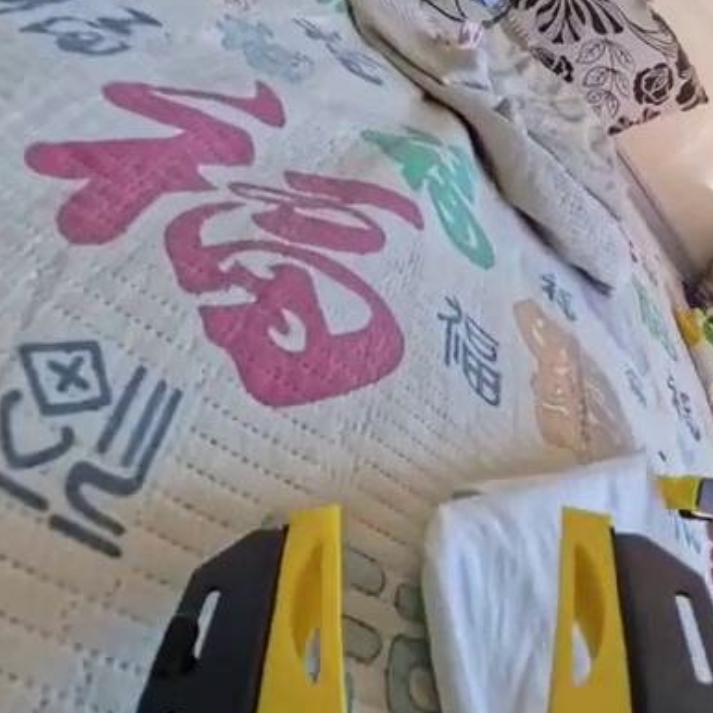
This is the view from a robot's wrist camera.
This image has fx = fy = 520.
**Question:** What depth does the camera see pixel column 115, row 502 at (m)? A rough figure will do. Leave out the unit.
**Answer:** 0.13

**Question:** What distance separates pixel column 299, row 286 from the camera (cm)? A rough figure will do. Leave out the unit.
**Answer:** 23

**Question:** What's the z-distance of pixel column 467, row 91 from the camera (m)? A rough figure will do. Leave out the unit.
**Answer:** 0.51

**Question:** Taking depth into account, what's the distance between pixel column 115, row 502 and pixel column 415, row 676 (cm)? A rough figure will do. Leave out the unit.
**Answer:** 12

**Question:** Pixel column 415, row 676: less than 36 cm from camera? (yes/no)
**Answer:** yes

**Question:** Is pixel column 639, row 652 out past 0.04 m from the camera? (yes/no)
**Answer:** yes

